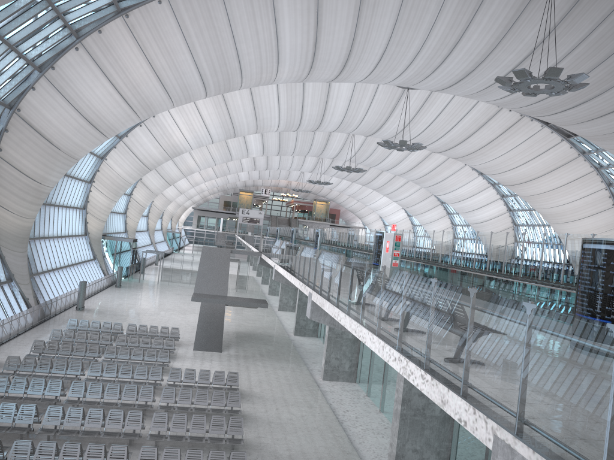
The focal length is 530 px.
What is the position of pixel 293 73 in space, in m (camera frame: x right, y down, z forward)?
(-0.80, -9.24, 31.34)

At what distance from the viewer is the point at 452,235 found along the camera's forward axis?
20467 millimetres

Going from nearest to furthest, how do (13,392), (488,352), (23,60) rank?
(488,352)
(13,392)
(23,60)

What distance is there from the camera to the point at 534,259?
14935mm

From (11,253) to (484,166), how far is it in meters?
42.5

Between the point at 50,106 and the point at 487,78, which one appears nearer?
the point at 50,106

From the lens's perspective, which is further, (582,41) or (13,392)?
(582,41)

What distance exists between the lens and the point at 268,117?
153ft

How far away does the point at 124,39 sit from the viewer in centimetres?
2459

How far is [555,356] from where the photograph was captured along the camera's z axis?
12.5 feet

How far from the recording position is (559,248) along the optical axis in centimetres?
1391

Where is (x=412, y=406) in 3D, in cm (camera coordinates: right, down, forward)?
(284, 474, 1427)

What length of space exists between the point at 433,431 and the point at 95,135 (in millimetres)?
23456

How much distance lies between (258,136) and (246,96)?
63.6 ft

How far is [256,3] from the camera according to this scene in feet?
81.7

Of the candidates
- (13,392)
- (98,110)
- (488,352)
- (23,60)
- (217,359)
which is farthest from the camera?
(98,110)

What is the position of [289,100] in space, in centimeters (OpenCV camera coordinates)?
(-148, -1086, 4448)

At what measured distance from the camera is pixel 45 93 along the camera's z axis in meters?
25.0

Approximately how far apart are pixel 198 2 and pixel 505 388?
937 inches

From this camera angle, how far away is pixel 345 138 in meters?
63.7

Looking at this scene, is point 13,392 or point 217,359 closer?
point 13,392

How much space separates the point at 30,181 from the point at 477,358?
92.6 feet

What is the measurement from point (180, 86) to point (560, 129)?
3307 centimetres
